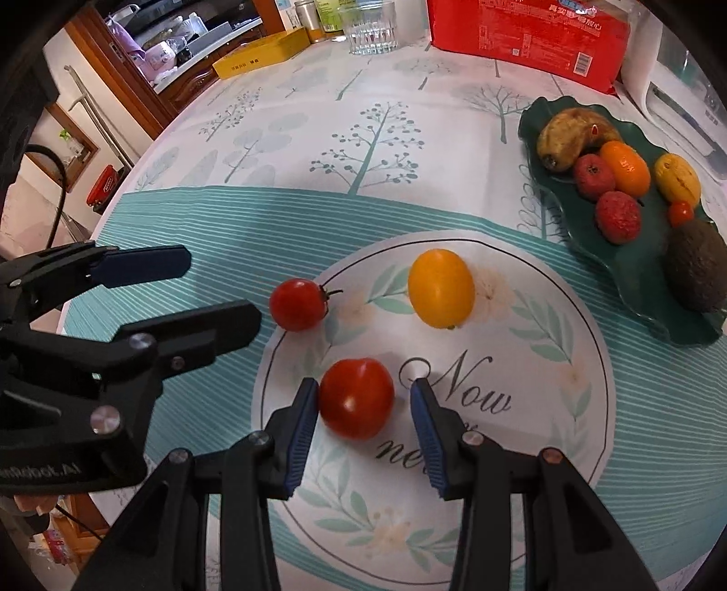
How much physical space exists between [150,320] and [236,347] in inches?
1.39

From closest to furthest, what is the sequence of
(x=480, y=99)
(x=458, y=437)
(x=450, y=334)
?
(x=458, y=437), (x=450, y=334), (x=480, y=99)

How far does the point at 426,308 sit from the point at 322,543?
13.4cm

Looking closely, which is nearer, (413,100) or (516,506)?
(516,506)

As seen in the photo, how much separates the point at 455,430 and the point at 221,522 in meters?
0.074

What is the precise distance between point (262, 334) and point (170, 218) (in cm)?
18.0

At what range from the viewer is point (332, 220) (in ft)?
0.555

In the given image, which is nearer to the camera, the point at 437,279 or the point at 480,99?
the point at 437,279

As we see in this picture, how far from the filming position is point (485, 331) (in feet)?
0.428

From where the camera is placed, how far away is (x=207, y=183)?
0.712ft

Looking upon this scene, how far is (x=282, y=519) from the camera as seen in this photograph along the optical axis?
0.116 m

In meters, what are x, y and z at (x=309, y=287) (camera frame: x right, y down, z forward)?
(-0.027, -0.012, 0.133)

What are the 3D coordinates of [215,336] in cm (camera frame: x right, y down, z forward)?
(-4.8, 0.8, 8.0)

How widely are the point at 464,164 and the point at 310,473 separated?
8.49 inches

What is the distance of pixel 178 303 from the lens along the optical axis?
0.175 metres

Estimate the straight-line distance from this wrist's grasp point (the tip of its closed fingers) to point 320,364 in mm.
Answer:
29

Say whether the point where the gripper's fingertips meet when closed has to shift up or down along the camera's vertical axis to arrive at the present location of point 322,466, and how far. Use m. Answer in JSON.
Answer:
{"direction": "down", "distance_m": 0.041}

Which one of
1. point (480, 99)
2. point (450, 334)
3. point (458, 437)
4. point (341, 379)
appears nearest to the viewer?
point (458, 437)

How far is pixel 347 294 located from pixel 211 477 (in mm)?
112

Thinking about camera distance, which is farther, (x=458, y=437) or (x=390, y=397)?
(x=390, y=397)

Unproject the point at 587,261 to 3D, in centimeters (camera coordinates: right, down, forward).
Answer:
(13.8, -3.2, 12.9)

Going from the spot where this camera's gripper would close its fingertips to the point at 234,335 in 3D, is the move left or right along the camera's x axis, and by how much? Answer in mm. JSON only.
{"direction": "left", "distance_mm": 47}

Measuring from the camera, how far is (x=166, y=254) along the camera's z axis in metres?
0.118

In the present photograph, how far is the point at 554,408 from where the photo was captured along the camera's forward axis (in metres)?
0.111

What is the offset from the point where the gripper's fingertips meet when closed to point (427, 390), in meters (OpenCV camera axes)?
(0.024, -0.005, -0.022)

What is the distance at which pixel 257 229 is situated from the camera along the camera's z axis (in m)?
0.180

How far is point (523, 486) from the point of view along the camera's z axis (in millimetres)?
61
